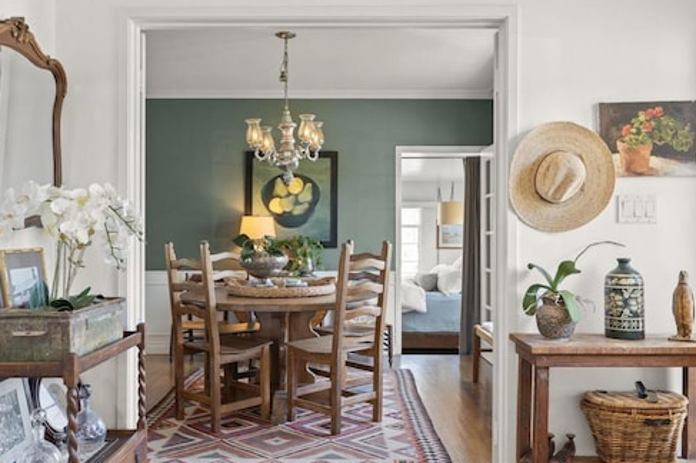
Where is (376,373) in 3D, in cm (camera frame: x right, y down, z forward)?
(18, 89, 414)

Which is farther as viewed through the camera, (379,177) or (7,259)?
(379,177)

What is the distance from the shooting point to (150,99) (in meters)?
6.54

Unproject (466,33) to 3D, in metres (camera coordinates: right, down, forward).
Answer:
(0.84, -1.40, 4.80)

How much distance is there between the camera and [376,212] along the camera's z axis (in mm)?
6509

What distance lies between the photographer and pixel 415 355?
6565mm

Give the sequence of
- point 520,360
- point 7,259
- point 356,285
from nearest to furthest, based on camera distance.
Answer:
1. point 7,259
2. point 520,360
3. point 356,285

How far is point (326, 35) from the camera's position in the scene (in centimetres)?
486

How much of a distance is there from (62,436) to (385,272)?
8.45 feet

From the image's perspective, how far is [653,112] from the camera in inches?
107

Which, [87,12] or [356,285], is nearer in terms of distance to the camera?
[87,12]

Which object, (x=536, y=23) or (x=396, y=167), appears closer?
(x=536, y=23)

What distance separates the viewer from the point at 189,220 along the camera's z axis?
257 inches

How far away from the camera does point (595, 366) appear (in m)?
2.42

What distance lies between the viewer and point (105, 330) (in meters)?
2.16

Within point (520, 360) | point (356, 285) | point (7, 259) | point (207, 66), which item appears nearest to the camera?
point (7, 259)

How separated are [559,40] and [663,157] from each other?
2.08ft

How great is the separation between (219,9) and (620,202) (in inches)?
70.8

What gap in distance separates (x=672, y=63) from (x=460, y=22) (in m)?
0.88

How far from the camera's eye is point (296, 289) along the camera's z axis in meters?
4.22

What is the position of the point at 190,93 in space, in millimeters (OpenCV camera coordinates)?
(-1516, -1328, 6498)

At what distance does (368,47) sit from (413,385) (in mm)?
2611

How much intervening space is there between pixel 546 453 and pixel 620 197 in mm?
1066
